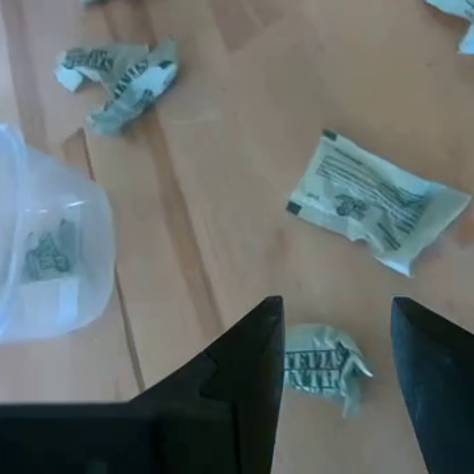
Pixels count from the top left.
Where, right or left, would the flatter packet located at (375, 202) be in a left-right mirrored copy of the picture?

Left

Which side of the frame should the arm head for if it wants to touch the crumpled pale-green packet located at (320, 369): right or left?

Right

